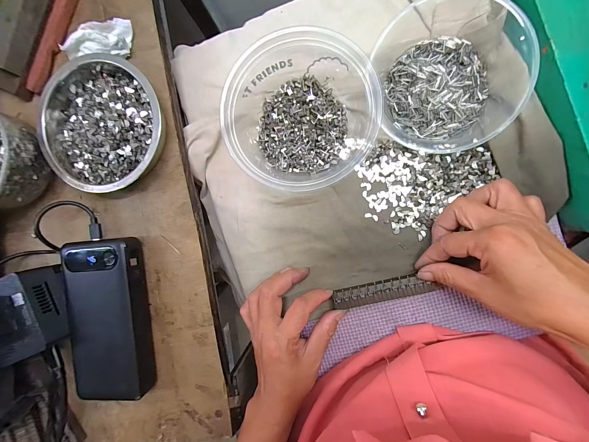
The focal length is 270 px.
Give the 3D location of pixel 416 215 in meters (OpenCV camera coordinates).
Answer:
(0.119, -0.006, 0.262)

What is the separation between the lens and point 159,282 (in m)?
0.275

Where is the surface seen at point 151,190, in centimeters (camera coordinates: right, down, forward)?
(-14.5, -3.1, 27.2)

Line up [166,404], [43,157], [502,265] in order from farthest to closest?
[166,404] → [43,157] → [502,265]

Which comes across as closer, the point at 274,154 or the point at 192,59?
the point at 274,154

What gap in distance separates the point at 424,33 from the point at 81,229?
1.349 feet

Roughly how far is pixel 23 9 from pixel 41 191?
6.62 inches

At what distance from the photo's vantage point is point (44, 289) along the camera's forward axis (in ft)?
0.855

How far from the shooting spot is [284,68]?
0.940 feet

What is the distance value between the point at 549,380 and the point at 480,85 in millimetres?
267

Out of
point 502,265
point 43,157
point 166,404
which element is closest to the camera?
point 502,265

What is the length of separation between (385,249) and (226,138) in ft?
0.602

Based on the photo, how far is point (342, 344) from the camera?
0.279 metres

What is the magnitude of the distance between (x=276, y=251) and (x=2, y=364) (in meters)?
0.279

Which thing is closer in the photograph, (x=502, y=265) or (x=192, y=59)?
(x=502, y=265)

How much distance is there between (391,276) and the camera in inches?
10.47

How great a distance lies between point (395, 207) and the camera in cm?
26.5

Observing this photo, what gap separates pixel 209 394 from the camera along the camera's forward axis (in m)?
0.276

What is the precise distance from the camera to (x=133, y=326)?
0.839 feet

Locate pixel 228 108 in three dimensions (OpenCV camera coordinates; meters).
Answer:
(-0.058, -0.099, 0.235)

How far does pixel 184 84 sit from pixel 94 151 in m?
0.123

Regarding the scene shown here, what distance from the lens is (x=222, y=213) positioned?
0.297 metres
